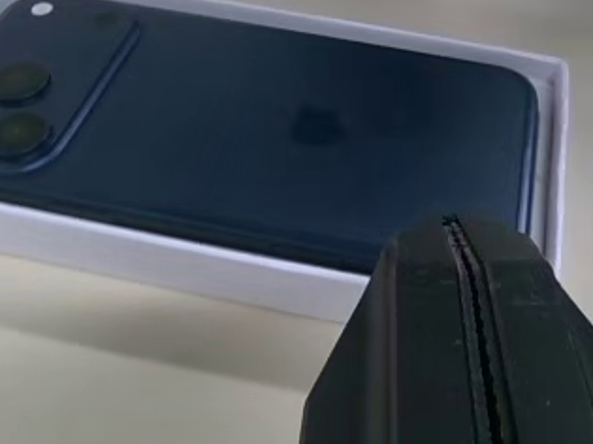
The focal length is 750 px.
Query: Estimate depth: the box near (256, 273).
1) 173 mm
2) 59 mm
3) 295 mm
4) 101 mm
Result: 1)
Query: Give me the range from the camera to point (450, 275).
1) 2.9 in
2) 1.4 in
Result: 1)
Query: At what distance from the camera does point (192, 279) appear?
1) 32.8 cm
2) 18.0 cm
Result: 2)
